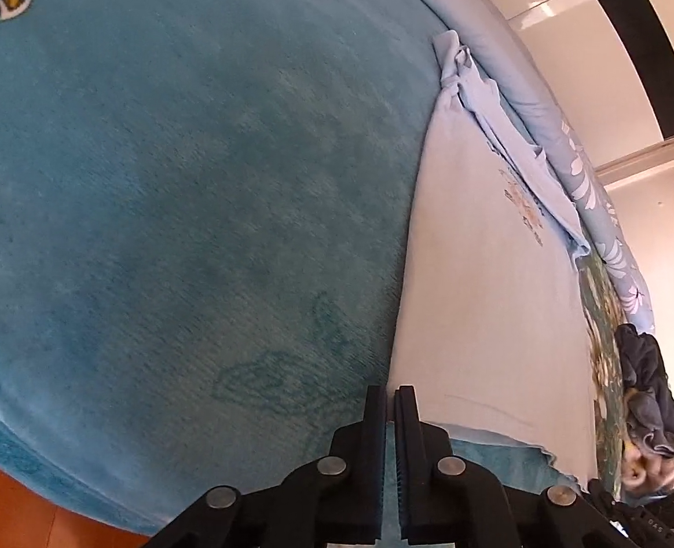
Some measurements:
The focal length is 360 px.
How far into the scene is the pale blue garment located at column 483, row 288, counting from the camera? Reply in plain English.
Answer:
That's 8.6 inches.
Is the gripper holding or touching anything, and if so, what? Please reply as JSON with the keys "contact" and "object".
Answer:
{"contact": true, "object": "edge of the pale garment"}
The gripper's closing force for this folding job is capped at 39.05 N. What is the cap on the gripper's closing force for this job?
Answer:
39.05 N
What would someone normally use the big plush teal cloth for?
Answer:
It is normally used as a cover to keep warm or to lay over a bed.
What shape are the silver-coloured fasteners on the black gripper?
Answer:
Round, like small discs
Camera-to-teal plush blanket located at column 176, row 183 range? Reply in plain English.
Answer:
Looks like 4.4 inches.
